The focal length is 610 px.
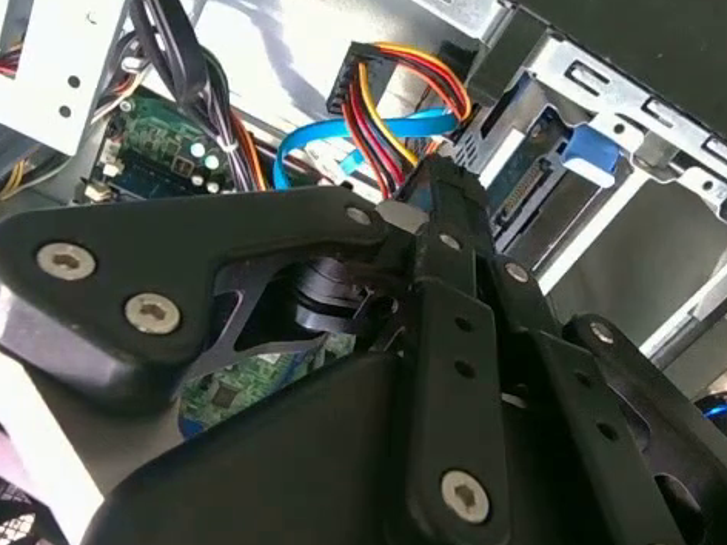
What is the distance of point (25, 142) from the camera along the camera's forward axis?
0.757ft

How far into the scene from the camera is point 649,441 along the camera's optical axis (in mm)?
102

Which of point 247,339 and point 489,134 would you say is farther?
point 489,134

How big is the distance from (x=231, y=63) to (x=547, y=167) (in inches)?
8.20

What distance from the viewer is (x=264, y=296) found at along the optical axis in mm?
109

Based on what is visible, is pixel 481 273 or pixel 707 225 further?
pixel 707 225

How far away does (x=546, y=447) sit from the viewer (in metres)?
0.086

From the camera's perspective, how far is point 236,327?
0.327ft

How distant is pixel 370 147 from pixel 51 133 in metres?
0.093

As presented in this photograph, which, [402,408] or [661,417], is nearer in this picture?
[402,408]

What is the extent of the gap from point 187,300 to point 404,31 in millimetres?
272

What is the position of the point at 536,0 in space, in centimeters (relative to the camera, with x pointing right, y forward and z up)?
(4.2, 14.0, 6.5)

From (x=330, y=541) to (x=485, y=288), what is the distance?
7.2cm

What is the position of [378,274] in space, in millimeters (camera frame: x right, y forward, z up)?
(3, 110, 0)

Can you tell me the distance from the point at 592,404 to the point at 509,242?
12.0cm

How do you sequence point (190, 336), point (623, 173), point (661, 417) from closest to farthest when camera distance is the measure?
1. point (190, 336)
2. point (661, 417)
3. point (623, 173)

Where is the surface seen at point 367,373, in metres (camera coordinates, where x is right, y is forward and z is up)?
(0.001, 0.085, -0.014)

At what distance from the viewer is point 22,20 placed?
6.69 inches

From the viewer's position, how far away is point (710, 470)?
0.094m

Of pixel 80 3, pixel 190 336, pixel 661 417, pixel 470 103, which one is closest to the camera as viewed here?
pixel 190 336

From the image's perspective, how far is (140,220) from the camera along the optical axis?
3.36 inches

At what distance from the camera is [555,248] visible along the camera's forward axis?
203 millimetres

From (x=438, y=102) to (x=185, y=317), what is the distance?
0.829 ft
